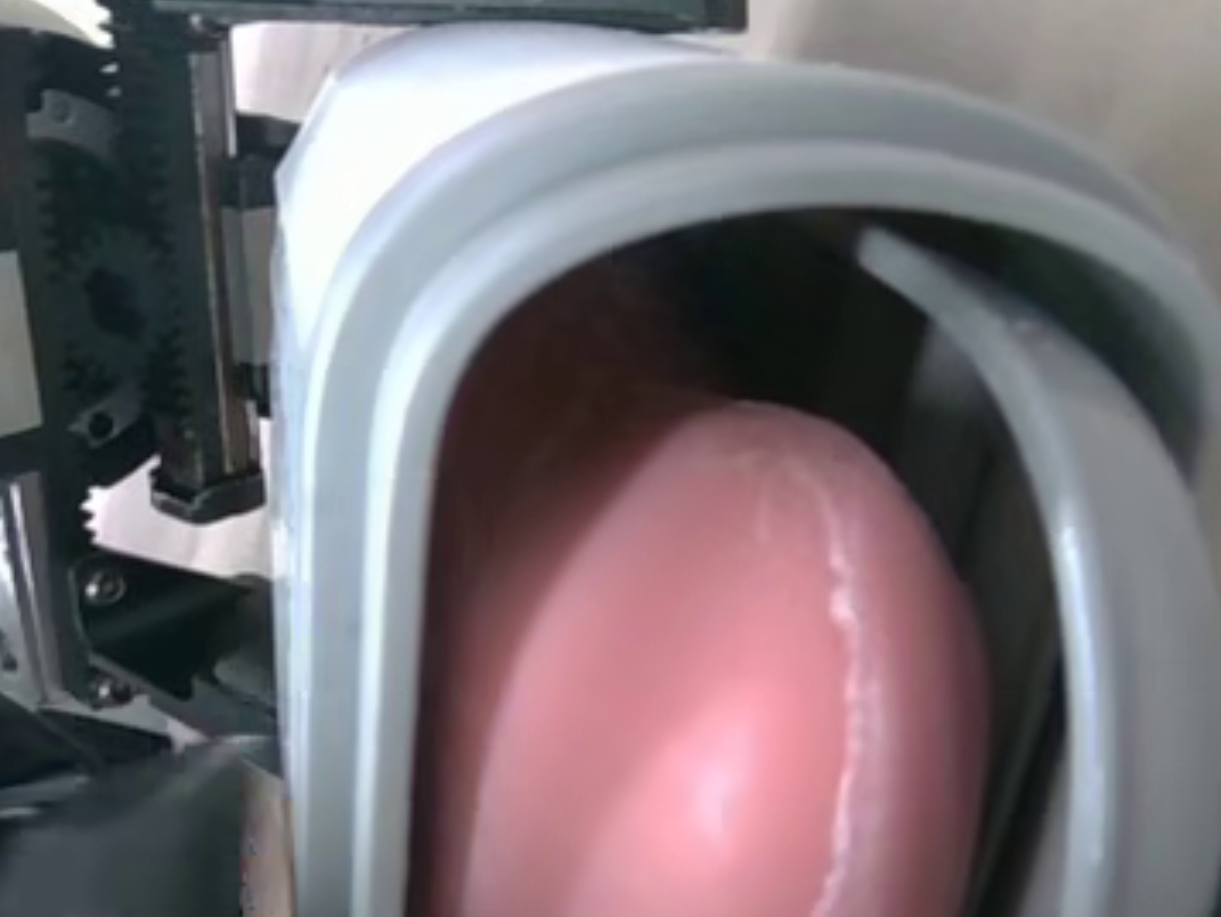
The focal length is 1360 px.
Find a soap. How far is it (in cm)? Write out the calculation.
Position in the image: (699, 809)
Edge pixels: (432, 797), (968, 864)
Span in the image = √((968 − 432)² + (864 − 797)²) = 540 px
Real span ≈ 2.6 cm
Distance from the camera = focal length × real span ÷ span in the image = 1360 × 2.6 ÷ 540 = 6.5 cm
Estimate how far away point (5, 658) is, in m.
0.171
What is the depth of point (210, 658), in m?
0.173
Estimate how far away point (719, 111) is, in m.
0.064
